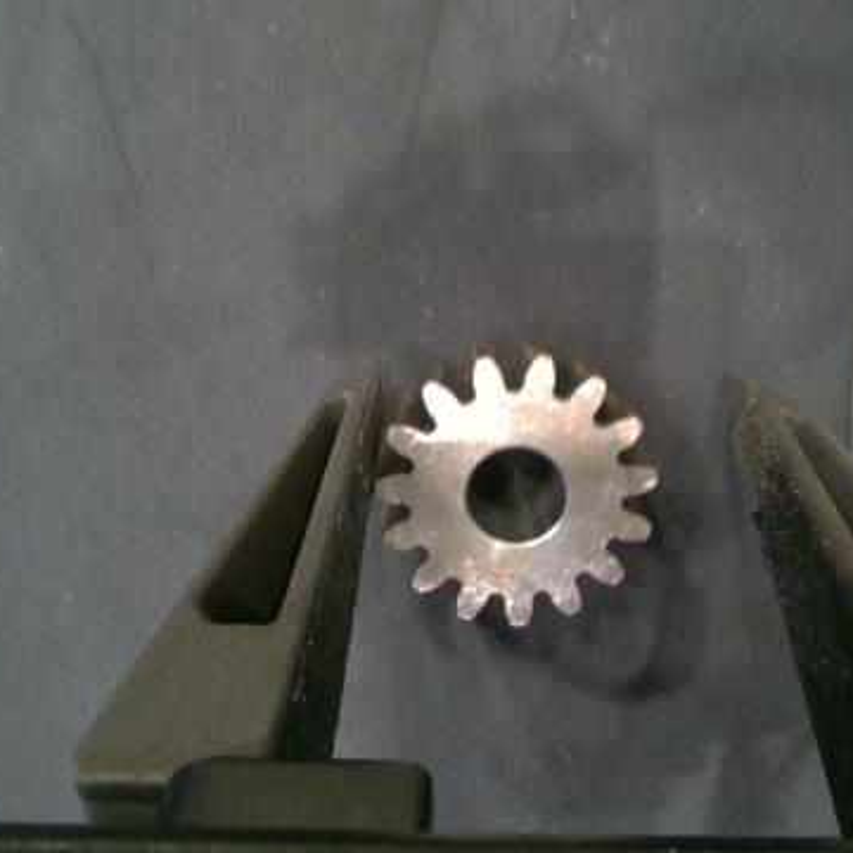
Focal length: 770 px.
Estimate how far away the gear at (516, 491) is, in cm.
12.9
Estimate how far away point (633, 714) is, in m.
0.154
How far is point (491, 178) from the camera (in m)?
0.130
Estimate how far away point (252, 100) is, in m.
0.126
